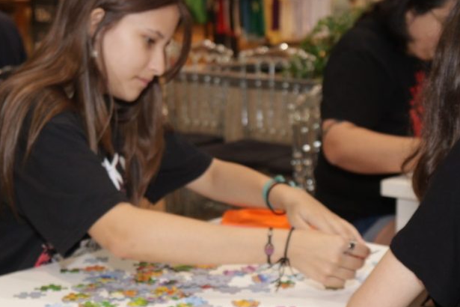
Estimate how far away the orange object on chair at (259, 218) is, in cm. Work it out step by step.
Edge pixels: (221, 216), (289, 221)
Real size ≈ 18.4 cm
Size in the image = √((289 - 221)² + (221 - 216)²) = 68 px
Focal length ≈ 960 px
Depth = focal length · real size / size in the image = 960 · 18.4 / 68 = 259.8 cm
